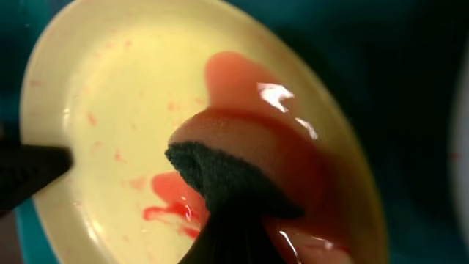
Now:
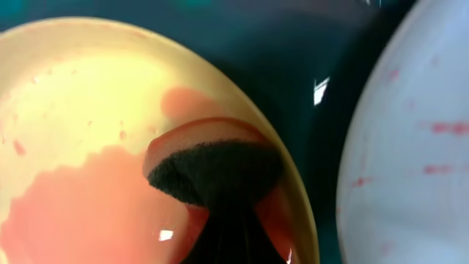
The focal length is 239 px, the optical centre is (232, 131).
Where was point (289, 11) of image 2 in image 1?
out of view
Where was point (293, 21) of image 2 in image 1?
out of view
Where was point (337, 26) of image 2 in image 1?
out of view
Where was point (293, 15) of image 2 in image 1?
out of view
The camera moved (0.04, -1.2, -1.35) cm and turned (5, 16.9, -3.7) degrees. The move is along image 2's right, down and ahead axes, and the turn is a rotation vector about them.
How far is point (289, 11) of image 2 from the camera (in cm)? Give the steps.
Match in image 1: out of view, so can't triangulate
Depth by eye ≈ 9.5 cm
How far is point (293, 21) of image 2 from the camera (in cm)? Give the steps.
Match in image 1: out of view, so can't triangulate
Depth by eye ≈ 9.5 cm
